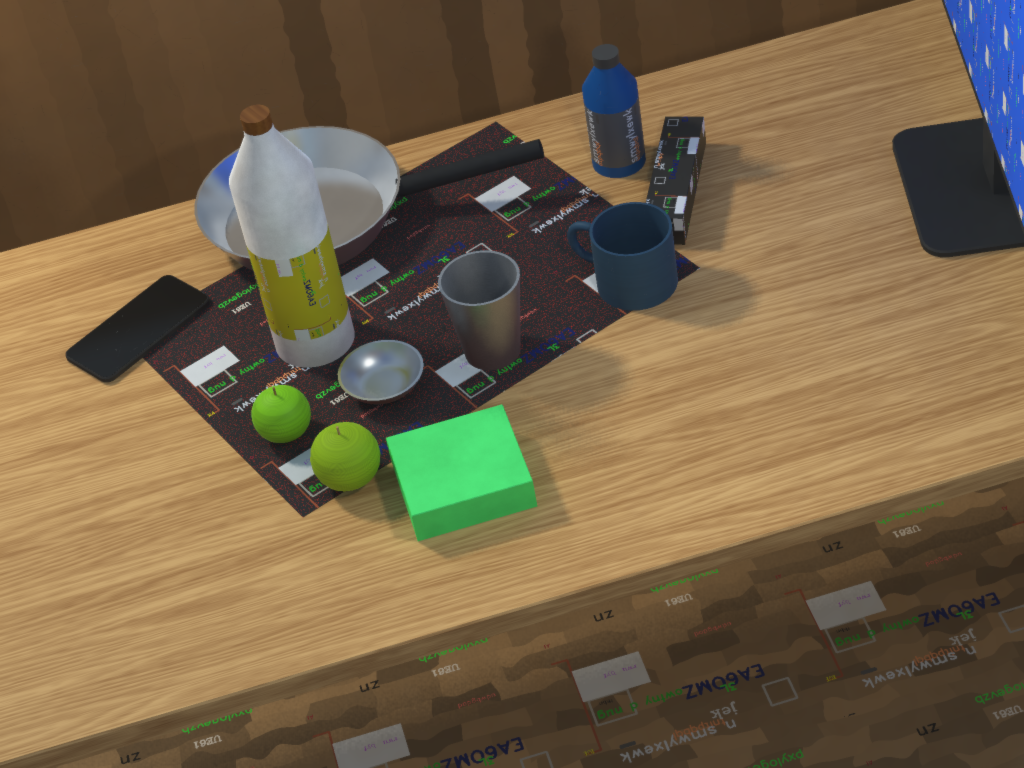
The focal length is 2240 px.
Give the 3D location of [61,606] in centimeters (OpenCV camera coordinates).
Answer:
(-44.6, 22.1, 221.6)

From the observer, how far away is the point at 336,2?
2804mm

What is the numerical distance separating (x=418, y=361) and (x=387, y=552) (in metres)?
0.249

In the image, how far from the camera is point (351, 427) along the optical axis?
2251 millimetres

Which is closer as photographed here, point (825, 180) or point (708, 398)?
point (708, 398)

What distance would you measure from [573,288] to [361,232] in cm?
27.3

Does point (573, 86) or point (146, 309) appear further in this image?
point (573, 86)

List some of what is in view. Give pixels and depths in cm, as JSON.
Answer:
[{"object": "bottle", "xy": [613, 116], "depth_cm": 251.5}, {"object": "mug", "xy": [630, 255], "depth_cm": 235.8}]

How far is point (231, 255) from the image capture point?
8.249 ft

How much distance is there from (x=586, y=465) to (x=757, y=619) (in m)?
0.791

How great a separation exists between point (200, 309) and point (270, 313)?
0.152 m

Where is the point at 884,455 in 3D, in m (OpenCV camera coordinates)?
(0.369, 0.071, 2.213)

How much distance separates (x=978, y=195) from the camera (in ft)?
8.061

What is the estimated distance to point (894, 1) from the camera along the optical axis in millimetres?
3037

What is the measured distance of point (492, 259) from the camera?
2.355 metres

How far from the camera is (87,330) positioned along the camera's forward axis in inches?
98.83

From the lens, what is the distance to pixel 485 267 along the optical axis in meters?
2.363

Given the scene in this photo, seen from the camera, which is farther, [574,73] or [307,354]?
[574,73]
